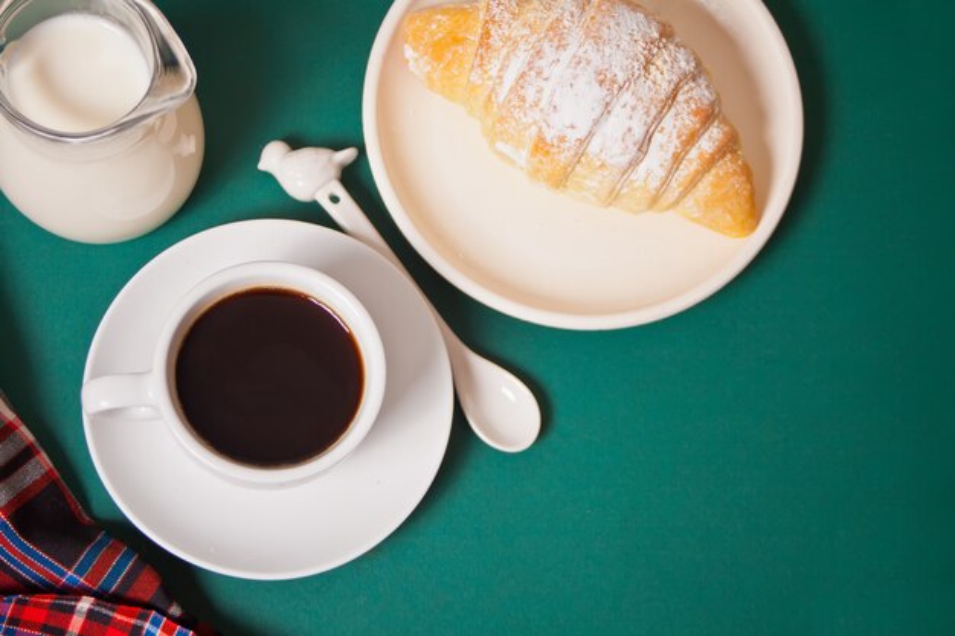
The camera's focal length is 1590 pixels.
Q1. Range to the white saucer at (292, 510)? Tell me briefly.
A1. Approximately 0.617 metres.

Q2. So how far away from us is the white coffee cup in this picture? Answer in a sentence.
A2. The white coffee cup sits about 0.568 metres away.

Q3. which one closer to camera, the coffee cup handle at (119, 394) or the spot at pixel (795, 310)? Answer in a sentence.
A3. It looks like the coffee cup handle at (119, 394) is nearer.

Q4. Would you say the black coffee lies more than 1 metre from where the camera is? Return a boolean.
A4. False

Q5. Can you tell how far the spoon handle at (377, 243) is from the camera? Tell me briefly.
A5. 0.644 metres or so.

Q6. Give the depth of the spot at pixel (292, 12) relative to the camera. Tell me briefly.
A6. 0.670 metres, roughly.

Q7. So how far away from us is the spot at pixel (14, 165) in this picture? Tell me briefly.
A7. Around 0.586 metres.

Q8. How far off is the spot at pixel (725, 491) from whoever took this picture? Tell me briefly.
A8. Estimated at 0.667 metres.

